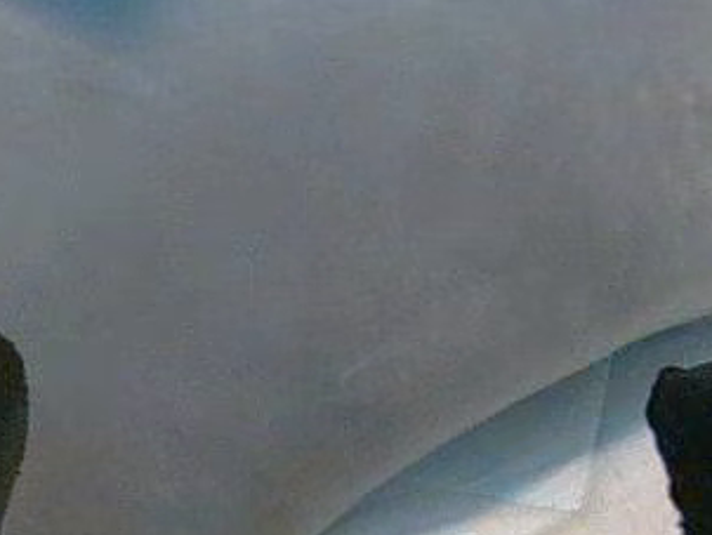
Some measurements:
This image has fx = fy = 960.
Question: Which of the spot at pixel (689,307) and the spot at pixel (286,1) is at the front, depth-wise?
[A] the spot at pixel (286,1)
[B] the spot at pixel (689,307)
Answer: A

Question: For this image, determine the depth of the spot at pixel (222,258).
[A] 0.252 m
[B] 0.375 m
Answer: A

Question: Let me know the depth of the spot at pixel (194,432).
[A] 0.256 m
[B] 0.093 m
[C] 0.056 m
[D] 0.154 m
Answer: A

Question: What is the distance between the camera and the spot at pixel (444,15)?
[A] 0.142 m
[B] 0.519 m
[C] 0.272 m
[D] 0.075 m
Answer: C

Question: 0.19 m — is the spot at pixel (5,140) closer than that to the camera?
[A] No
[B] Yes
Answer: A

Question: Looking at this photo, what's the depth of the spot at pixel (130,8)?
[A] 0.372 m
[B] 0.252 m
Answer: B

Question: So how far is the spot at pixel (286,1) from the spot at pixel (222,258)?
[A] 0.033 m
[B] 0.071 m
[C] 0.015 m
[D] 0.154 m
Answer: B

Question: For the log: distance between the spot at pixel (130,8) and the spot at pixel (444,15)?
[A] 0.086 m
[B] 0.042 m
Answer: A

